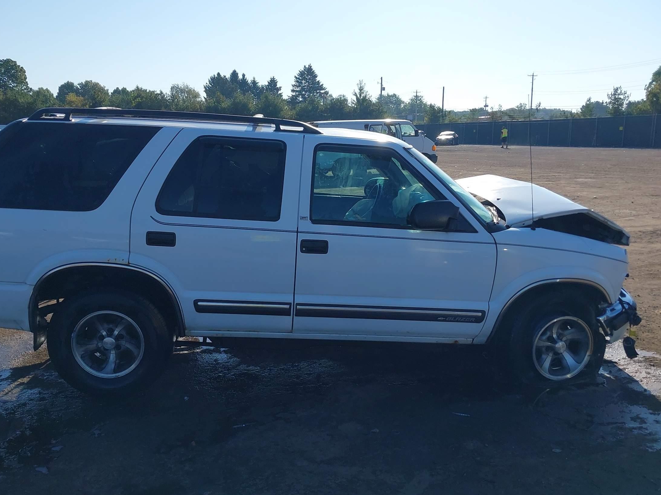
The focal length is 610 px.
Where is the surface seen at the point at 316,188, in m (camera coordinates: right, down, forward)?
(-0.11, -0.45, 4.69)

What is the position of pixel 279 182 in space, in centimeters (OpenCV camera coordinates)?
(-38, -48, 450)

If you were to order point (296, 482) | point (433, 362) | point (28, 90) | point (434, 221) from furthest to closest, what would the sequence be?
point (28, 90) → point (433, 362) → point (434, 221) → point (296, 482)

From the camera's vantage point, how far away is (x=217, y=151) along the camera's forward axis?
4539 millimetres

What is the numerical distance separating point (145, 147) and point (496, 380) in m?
3.42

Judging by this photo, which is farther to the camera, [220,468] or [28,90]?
[28,90]

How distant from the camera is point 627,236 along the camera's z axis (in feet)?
16.9

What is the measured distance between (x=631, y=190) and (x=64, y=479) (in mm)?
17777

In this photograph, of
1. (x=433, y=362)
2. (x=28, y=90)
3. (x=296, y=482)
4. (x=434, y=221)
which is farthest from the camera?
(x=28, y=90)

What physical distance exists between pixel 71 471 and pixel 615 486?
3.30 meters

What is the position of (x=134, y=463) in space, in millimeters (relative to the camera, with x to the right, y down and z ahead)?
(-1238, 1365, 3790)

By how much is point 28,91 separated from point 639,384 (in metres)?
80.9

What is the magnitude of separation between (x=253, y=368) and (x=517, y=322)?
2.29 meters

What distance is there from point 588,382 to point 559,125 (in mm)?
59448

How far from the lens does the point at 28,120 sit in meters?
4.53

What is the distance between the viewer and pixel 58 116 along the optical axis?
473 cm

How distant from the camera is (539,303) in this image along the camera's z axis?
15.5 ft

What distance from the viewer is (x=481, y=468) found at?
12.4 feet

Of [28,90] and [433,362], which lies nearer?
[433,362]

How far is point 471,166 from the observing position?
29438mm

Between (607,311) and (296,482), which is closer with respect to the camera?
(296,482)

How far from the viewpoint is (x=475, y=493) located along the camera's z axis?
3518 millimetres

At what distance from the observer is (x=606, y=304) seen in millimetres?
4857
